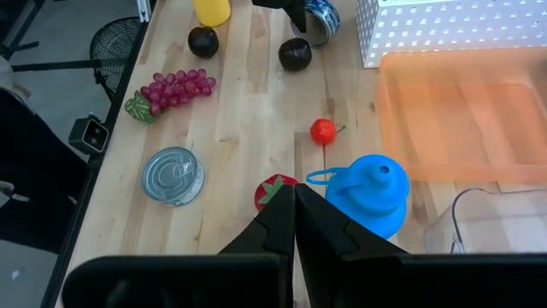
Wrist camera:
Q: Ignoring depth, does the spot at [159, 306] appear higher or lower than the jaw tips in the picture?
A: lower
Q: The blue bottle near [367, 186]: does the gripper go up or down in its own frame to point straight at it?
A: down
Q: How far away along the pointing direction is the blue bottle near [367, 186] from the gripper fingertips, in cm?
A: 8.7 centimeters
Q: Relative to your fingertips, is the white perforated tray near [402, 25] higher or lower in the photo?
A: higher
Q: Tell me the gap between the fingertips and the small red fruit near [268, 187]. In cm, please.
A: 23.6 centimeters
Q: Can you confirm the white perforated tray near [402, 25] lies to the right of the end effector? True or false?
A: true
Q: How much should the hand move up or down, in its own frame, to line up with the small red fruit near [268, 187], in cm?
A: down: 10.6 centimeters
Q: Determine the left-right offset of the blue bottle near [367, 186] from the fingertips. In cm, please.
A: right: 6.0 centimeters
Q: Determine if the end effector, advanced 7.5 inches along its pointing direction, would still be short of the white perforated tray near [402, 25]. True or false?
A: true
